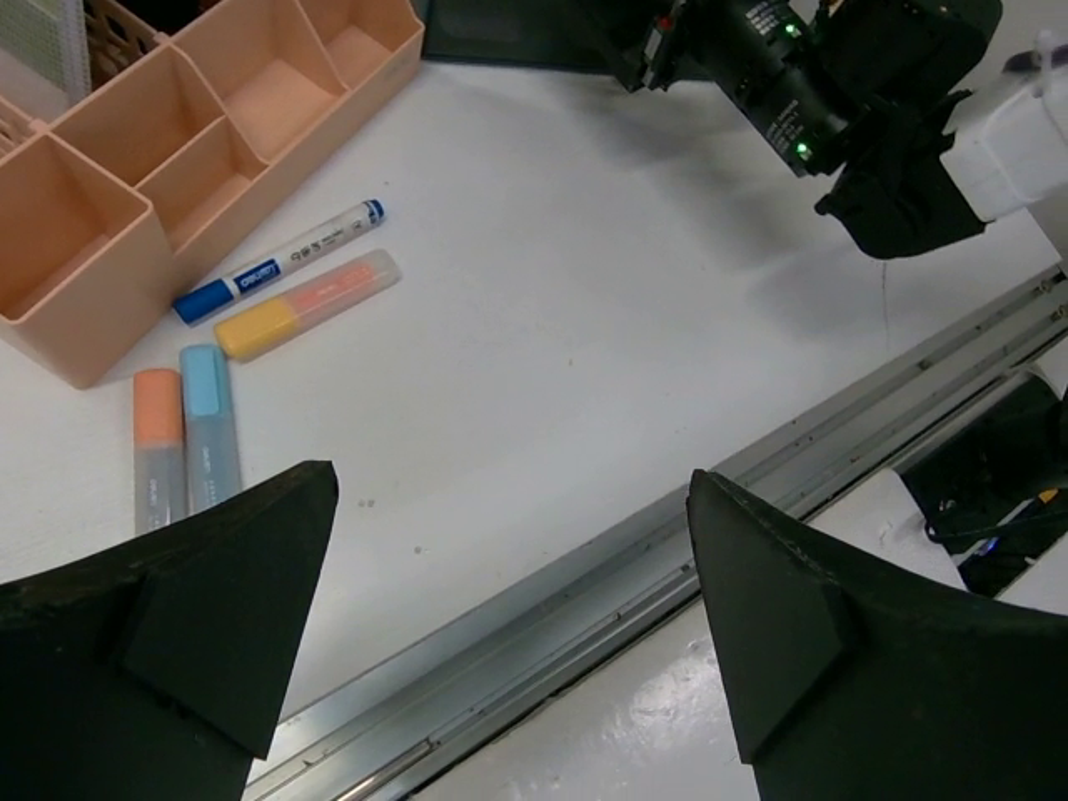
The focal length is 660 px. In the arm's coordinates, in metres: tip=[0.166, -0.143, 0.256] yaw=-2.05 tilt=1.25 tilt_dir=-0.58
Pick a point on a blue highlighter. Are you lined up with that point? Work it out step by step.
Blue highlighter: at (209, 431)
Spot straight below the gripper: (396, 581)
Offset right in the image ≈ -0.109 m
Offset up in the image ≈ 0.074 m
Image right, in the arm's axes = (cos(yaw), sin(yaw)) = (cos(-2.05), sin(-2.05)) = (-0.461, -0.887)
Image up, in the arm's axes = (-sin(yaw), cos(yaw)) = (0.887, -0.461)
Move = offset right × image right + offset up × image up = -0.109 × (-0.461, -0.887) + 0.074 × (0.887, -0.461) = (0.116, 0.063) m
Target = tip + move = (0.166, -0.143) + (0.116, 0.063) = (0.282, -0.080) m
Length of the move = √(0.116² + 0.063²) = 0.132 m
Lined up (within 0.02 m)? 0.132 ≥ 0.02, so no
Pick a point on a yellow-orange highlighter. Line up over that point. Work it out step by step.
Yellow-orange highlighter: at (309, 306)
Spot straight below the gripper: (396, 581)
Offset right in the image ≈ -0.065 m
Offset up in the image ≈ 0.158 m
Image right, in the arm's axes = (cos(yaw), sin(yaw)) = (cos(-2.05), sin(-2.05)) = (-0.461, -0.887)
Image up, in the arm's axes = (-sin(yaw), cos(yaw)) = (0.887, -0.461)
Move = offset right × image right + offset up × image up = -0.065 × (-0.461, -0.887) + 0.158 × (0.887, -0.461) = (0.170, -0.015) m
Target = tip + move = (0.166, -0.143) + (0.170, -0.015) = (0.336, -0.158) m
Length of the move = √(0.170² + (-0.015)²) = 0.171 m
Already lined up (within 0.02 m)? 0.171 ≥ 0.02, so no
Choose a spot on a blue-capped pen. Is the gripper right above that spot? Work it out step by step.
Blue-capped pen: at (284, 264)
Spot straight below the gripper: (396, 581)
Offset right in the image ≈ -0.084 m
Offset up in the image ≈ 0.185 m
Image right, in the arm's axes = (cos(yaw), sin(yaw)) = (cos(-2.05), sin(-2.05)) = (-0.461, -0.887)
Image up, in the arm's axes = (-sin(yaw), cos(yaw)) = (0.887, -0.461)
Move = offset right × image right + offset up × image up = -0.084 × (-0.461, -0.887) + 0.185 × (0.887, -0.461) = (0.203, -0.011) m
Target = tip + move = (0.166, -0.143) + (0.203, -0.011) = (0.369, -0.154) m
Length of the move = √(0.203² + (-0.011)²) = 0.203 m
Lined up (within 0.02 m)? 0.203 ≥ 0.02, so no
